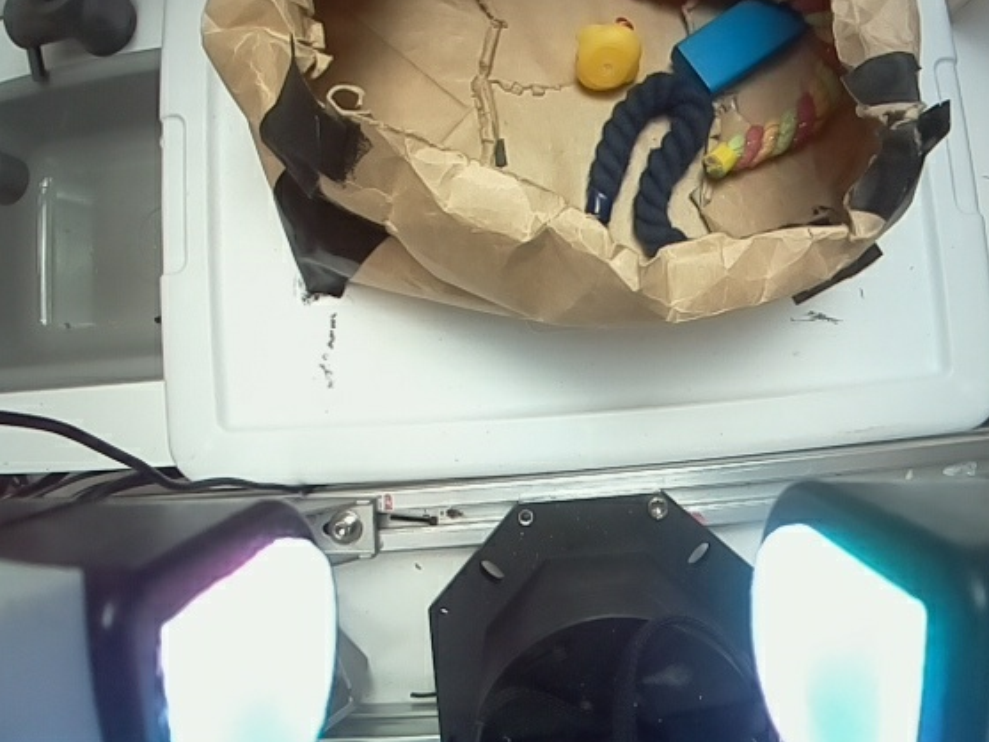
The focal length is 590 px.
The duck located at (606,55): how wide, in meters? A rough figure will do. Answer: 0.03 meters.
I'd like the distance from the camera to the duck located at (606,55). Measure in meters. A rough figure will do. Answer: 0.27 meters.
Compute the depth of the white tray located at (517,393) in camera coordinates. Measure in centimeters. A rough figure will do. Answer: 27 centimeters.
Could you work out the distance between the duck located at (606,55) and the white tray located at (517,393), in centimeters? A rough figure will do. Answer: 16 centimeters.
